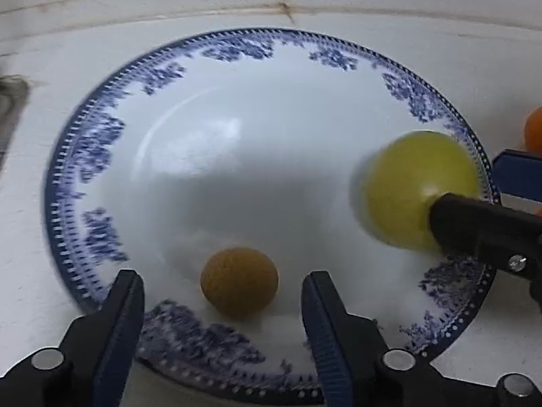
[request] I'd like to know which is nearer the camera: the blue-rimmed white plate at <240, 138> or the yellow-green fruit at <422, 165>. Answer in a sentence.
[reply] That's the yellow-green fruit.
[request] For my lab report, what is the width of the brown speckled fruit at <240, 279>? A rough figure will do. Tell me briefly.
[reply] About 3 cm across.
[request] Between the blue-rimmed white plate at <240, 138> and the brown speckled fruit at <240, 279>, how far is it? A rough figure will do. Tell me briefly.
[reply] Estimated: 9 cm.
